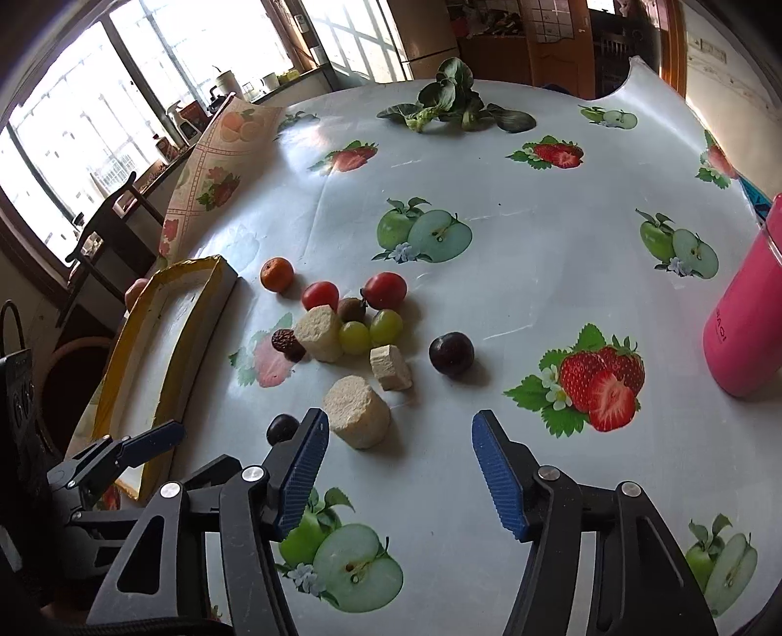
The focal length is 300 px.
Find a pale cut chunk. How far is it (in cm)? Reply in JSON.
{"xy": [357, 411], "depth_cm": 16.9}
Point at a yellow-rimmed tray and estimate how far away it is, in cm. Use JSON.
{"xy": [166, 332], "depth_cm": 32.9}
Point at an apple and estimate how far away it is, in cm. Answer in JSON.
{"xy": [438, 235], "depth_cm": 25.8}
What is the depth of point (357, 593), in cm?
12.8
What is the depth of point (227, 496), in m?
0.062
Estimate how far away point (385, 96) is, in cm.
37.2
